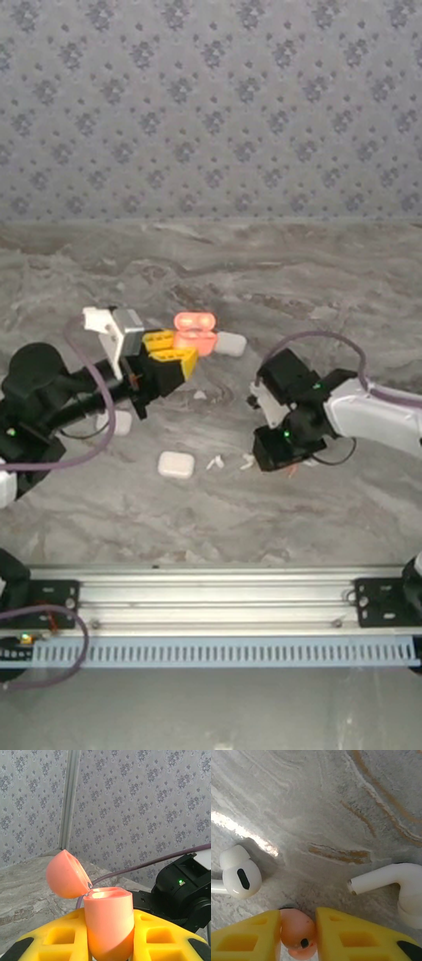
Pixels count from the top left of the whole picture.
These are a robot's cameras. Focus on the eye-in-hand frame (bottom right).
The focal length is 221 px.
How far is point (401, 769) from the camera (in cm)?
7.2
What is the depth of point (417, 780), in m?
0.07
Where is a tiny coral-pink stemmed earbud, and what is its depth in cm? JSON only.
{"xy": [296, 930], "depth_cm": 8.4}
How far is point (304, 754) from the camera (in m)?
0.08
